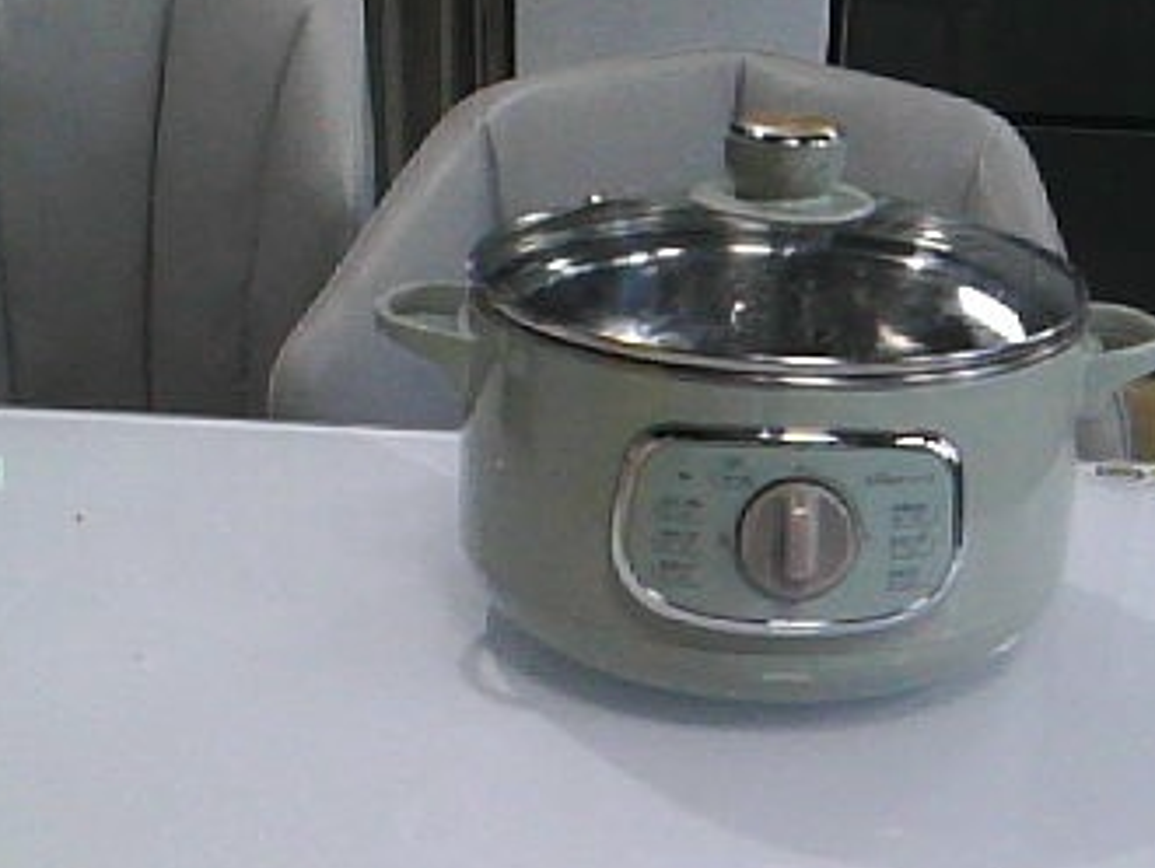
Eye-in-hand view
Question: Looking at this photo, is the pot or the lid at x=936, y=295 farther from where the picture was taken?
Answer: lid

Question: Looking at the pot, how wide is it? Use metres.
Answer: 0.249

Question: Roughly how far is the lid at x=936, y=295 from the pot at x=771, y=414 in the actual scene? Use metres.
Answer: 0.125

